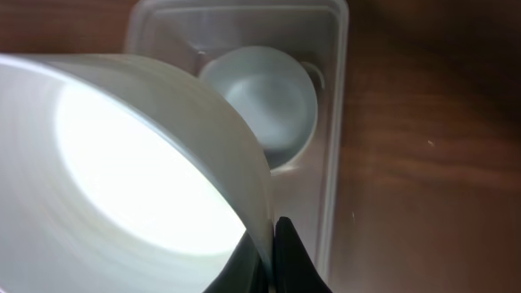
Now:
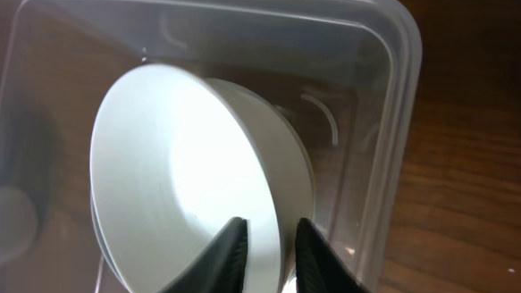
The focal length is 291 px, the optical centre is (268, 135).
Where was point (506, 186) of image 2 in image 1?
[422, 93]
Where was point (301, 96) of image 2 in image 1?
[297, 56]
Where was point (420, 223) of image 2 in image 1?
[376, 123]
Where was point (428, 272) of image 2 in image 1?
[384, 151]
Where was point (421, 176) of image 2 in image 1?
[374, 94]
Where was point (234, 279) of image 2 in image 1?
on the gripper
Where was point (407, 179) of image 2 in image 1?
[365, 97]
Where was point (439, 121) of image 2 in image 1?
[380, 61]
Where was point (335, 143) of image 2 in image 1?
[320, 81]
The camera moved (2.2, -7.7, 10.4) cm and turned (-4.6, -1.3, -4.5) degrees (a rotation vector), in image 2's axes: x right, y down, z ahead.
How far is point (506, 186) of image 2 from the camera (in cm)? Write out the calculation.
In image 1: (422, 93)
Lens distortion: small
Without the rotation = (422, 93) rotated by (4.6, 1.3, 4.5) degrees = (437, 81)
Disparity in y = 81 − 186 = -105 px
Pixels from centre = 81 − 135 = -54 px
Depth = (focal length × move down − pixels from centre × move ahead) ÷ disparity = (291 × (-7.7) − (-54) × 10.4) ÷ (-105) = (-2240.7 − (-561.6)) ÷ (-105) = -1679.1 ÷ (-105) = 16.0 cm
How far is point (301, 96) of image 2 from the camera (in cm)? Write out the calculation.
In image 1: (297, 56)
Lens distortion: small
Without the rotation = (297, 56) rotated by (4.6, 1.3, 4.5) degrees = (312, 33)
Disparity in y = 33 − 96 = -63 px
Pixels from centre = 33 − 135 = -102 px
Depth = (focal length × move down − pixels from centre × move ahead) ÷ disparity = (291 × (-7.7) − (-102) × 10.4) ÷ (-63) = (-2240.7 − (-1060.8)) ÷ (-63) = -1179.9 ÷ (-63) = 18.7 cm
